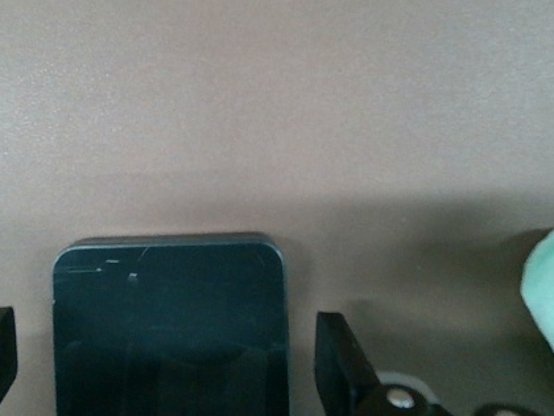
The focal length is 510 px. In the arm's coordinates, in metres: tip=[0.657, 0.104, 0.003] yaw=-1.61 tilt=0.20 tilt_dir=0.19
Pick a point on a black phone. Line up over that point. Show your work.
Black phone: at (170, 347)
Spot straight below the gripper: (170, 324)
Error right in the picture ≈ 0.000 m
Error up in the picture ≈ -0.007 m
Picture right, in the arm's axes = (cos(yaw), sin(yaw)) = (cos(-1.61), sin(-1.61)) = (-0.039, -0.999)
Picture up, in the arm's axes = (-sin(yaw), cos(yaw)) = (0.999, -0.039)
Move = error right × picture right + error up × picture up = 0.000 × (-0.039, -0.999) + (-0.007) × (0.999, -0.039) = (-0.007, 0.000) m
New position = tip + move = (0.657, 0.104) + (-0.007, 0.000) = (0.650, 0.104) m
Distance to move = √((-0.007)² + 0.000²) = 0.007 m
Lined up to begin with (within 0.02 m)? 0.007 < 0.02, so yes
